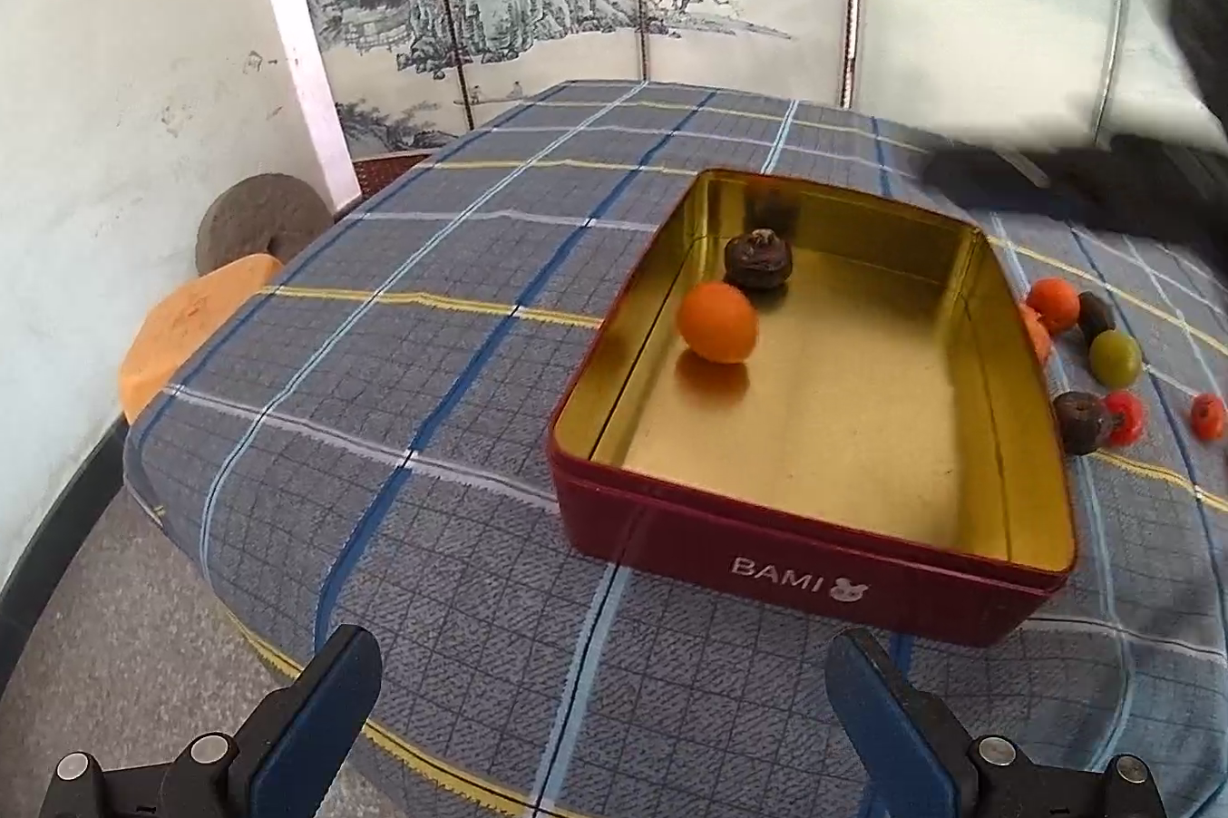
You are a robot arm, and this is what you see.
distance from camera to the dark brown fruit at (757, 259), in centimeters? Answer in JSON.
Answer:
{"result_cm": 27.5}
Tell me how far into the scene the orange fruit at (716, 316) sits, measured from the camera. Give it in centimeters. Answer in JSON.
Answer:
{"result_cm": 23.7}
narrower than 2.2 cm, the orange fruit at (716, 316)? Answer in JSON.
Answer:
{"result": false}
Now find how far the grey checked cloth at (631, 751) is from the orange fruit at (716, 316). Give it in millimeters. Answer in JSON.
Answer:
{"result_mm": 179}
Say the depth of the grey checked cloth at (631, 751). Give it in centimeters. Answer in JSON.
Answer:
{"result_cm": 15.9}
